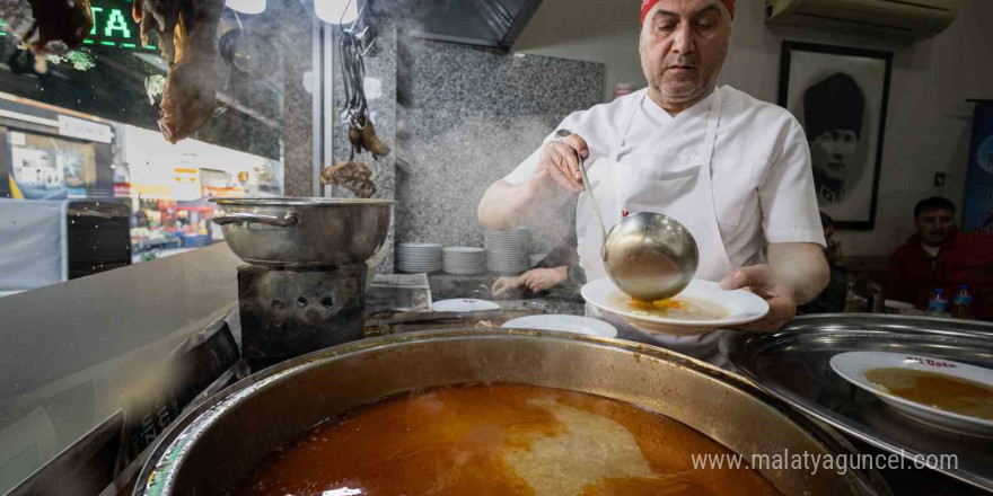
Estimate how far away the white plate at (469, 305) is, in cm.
180.2
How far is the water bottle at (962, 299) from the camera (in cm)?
333.0
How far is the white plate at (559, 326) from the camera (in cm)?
127.3
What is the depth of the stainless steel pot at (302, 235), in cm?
88.2
